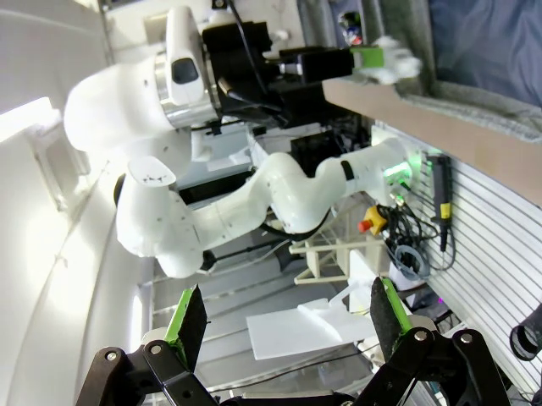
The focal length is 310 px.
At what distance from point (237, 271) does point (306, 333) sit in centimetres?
309.2

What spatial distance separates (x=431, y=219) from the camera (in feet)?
2.388

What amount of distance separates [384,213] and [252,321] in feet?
2.315

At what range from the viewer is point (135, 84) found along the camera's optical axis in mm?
259

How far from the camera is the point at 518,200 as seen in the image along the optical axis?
473 mm

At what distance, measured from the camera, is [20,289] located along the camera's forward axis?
140.5 centimetres

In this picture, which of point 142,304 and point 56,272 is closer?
point 56,272

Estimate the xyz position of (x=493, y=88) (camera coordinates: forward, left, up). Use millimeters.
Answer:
(322, -307, 167)

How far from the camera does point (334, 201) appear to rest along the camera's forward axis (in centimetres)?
79.2

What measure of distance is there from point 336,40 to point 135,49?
16.520 ft

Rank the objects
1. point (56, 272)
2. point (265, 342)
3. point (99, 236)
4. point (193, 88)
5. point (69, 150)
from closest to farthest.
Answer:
1. point (193, 88)
2. point (265, 342)
3. point (56, 272)
4. point (69, 150)
5. point (99, 236)

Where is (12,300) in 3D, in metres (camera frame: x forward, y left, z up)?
(1.292, 1.493, -0.529)

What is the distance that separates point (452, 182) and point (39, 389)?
215.2cm

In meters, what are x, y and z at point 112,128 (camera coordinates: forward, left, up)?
(0.277, 0.157, 0.081)

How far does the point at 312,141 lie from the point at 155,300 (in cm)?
269.3

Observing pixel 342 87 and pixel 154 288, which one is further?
pixel 154 288

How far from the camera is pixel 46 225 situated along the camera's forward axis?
190.6 cm

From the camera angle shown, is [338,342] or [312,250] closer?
[338,342]

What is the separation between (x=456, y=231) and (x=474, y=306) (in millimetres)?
214

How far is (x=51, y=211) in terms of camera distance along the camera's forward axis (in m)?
2.022

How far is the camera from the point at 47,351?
4.733 feet

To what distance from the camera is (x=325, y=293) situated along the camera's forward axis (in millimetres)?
3614

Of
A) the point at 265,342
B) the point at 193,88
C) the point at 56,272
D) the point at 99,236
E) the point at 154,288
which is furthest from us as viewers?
the point at 154,288
